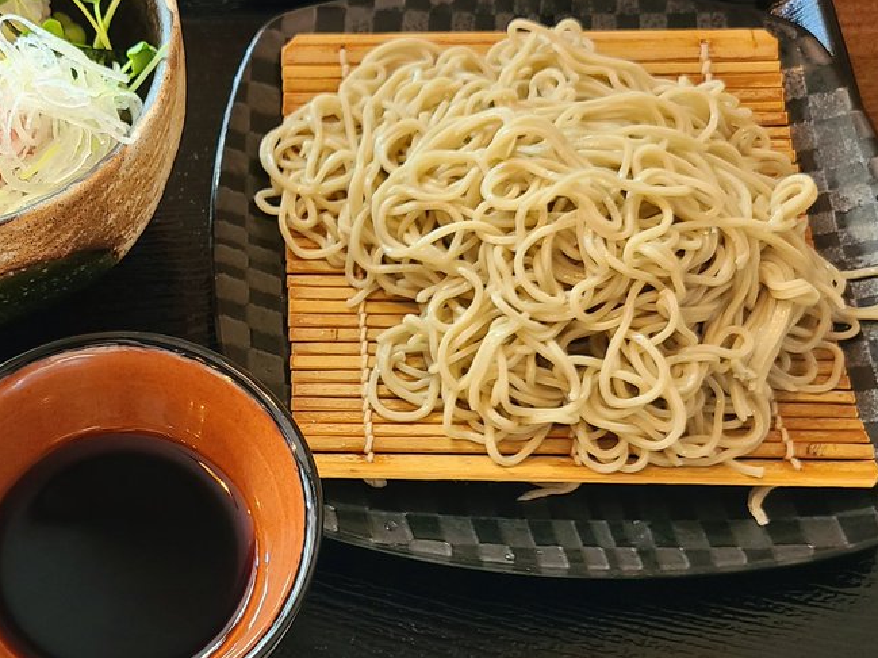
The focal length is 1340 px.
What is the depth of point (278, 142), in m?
0.41
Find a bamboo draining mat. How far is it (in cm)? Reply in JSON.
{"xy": [467, 459], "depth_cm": 36.2}
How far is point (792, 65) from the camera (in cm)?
42.7
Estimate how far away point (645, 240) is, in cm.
37.9
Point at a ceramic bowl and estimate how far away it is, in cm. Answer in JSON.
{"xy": [61, 419], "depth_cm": 32.4}
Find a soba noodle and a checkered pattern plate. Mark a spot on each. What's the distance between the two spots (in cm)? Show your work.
Soba noodle: at (567, 249), depth ≈ 39.1 cm
Checkered pattern plate: at (617, 509), depth ≈ 36.1 cm
Difference across the image ≈ 7.3 cm
Depth difference = 39.1 - 36.1 = 3.0 cm
Distance = √(difference across the image² + depth difference²) = √(7.3² + 3.0²) = 7.9 cm
